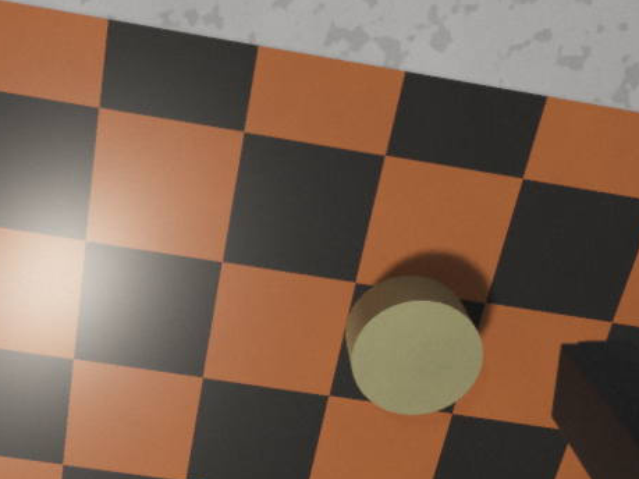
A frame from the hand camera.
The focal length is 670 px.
the cap along-axis offset from the fingertips: 9.9 centimetres
required lateral move for the cap: right
